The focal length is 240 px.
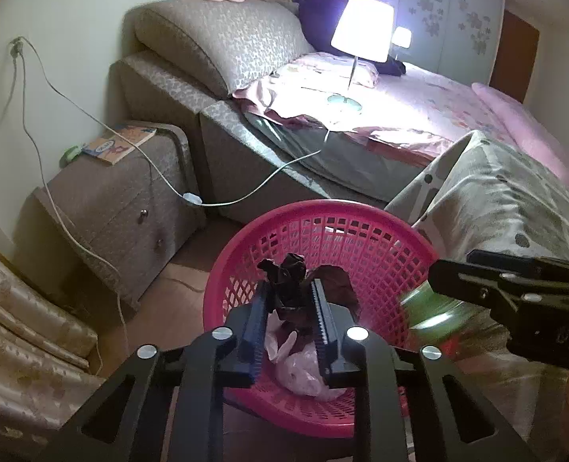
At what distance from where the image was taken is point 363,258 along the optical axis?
26.2 cm

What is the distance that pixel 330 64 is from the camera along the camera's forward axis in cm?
87.2

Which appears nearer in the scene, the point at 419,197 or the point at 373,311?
the point at 373,311

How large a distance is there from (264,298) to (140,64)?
90.2 centimetres

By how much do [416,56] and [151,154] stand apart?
348.6 cm

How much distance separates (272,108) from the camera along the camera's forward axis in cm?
64.9

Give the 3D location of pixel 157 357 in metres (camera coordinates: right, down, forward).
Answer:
(-0.040, 0.040, 0.063)

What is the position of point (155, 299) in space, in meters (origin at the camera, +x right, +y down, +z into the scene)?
(-0.429, 0.229, 0.716)

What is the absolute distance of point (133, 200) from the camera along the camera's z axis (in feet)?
1.87

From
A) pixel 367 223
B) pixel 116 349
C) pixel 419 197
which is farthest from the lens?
pixel 116 349

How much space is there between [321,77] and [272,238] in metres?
0.84

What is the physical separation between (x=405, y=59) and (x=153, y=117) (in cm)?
333.9

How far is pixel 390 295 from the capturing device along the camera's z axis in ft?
0.81

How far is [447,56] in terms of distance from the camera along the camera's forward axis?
6.858ft

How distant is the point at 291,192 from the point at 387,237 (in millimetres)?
469

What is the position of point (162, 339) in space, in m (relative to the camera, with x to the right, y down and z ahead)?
(-0.372, 0.331, 0.633)

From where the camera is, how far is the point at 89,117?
0.59m

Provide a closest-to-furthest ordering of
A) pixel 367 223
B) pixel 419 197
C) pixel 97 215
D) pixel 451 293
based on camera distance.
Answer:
pixel 451 293
pixel 367 223
pixel 419 197
pixel 97 215

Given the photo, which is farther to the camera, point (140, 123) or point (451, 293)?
point (140, 123)

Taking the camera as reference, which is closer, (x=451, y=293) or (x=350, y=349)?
(x=350, y=349)

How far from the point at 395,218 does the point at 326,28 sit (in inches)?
52.38

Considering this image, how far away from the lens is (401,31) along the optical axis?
1.44 m

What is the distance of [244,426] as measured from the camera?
0.46 m
